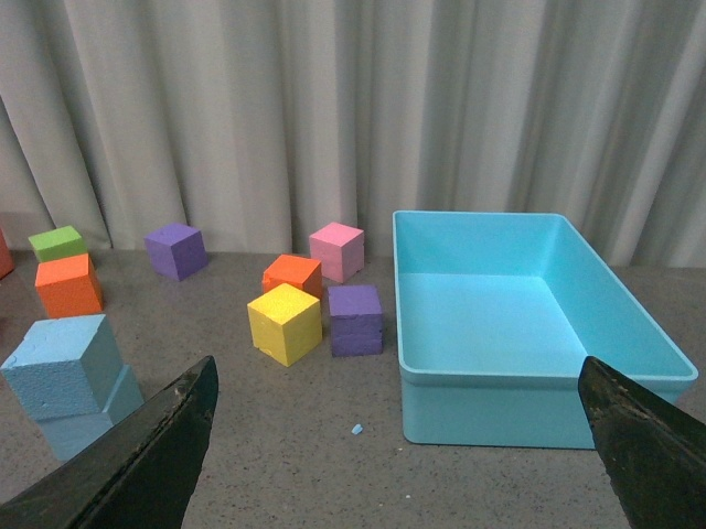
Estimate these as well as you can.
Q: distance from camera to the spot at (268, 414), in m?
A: 0.437 m or so.
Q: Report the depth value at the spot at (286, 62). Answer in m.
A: 0.612 m, roughly.
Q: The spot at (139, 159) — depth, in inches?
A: I'd say 25.4 in.
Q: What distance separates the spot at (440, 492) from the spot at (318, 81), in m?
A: Close to 0.521 m.
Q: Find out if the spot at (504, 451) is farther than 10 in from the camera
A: Yep
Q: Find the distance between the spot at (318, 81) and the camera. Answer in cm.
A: I'd estimate 60.4 cm.
